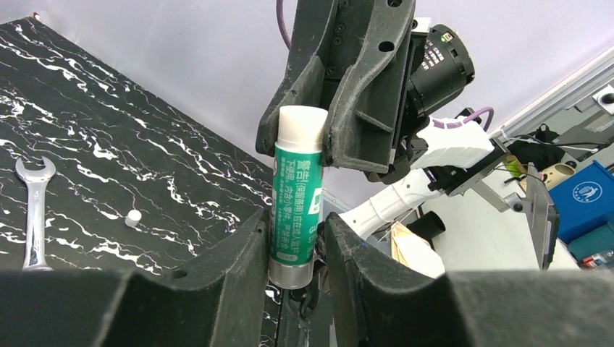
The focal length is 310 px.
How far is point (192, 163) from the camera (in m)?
0.68
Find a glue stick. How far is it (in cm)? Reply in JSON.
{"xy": [297, 166], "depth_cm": 11.0}
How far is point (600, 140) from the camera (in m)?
0.59
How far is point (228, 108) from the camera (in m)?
0.79
